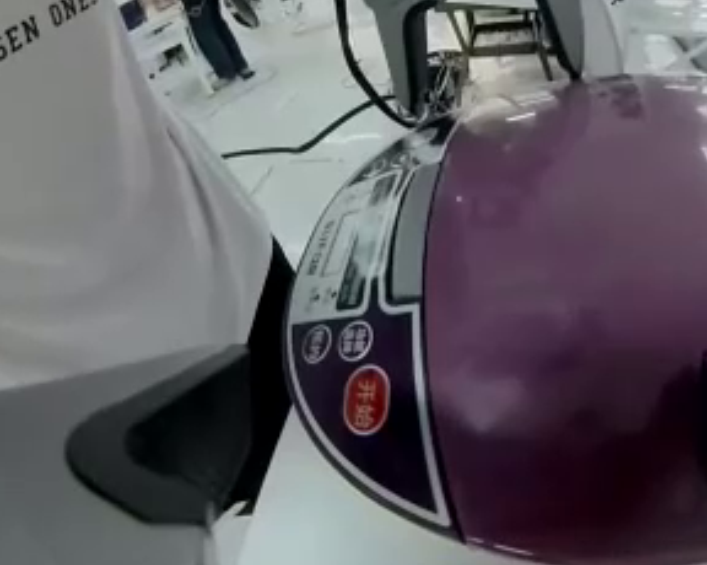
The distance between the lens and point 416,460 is 4.6 in.
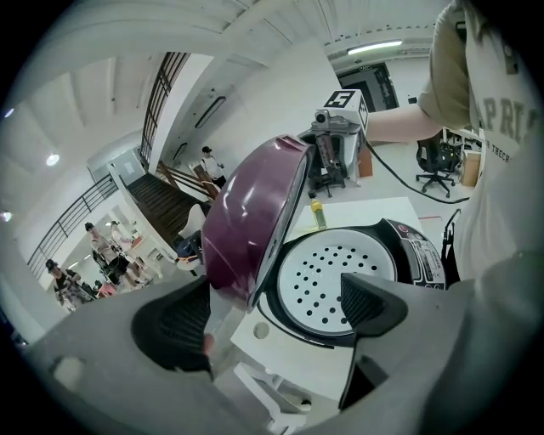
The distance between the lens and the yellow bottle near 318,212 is 21.2 in.
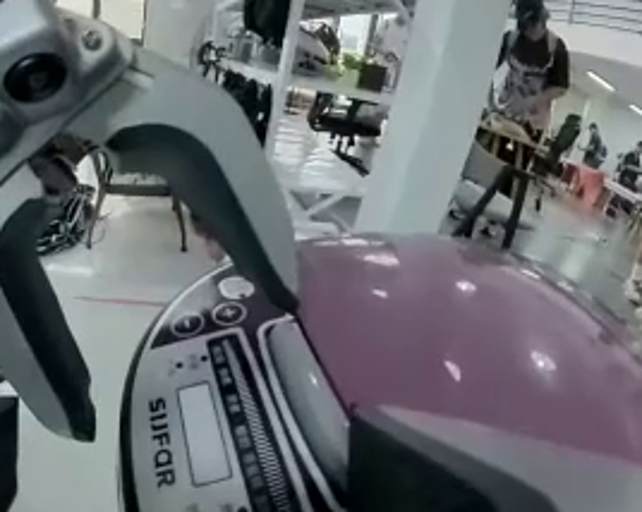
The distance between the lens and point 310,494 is 4.1 in.
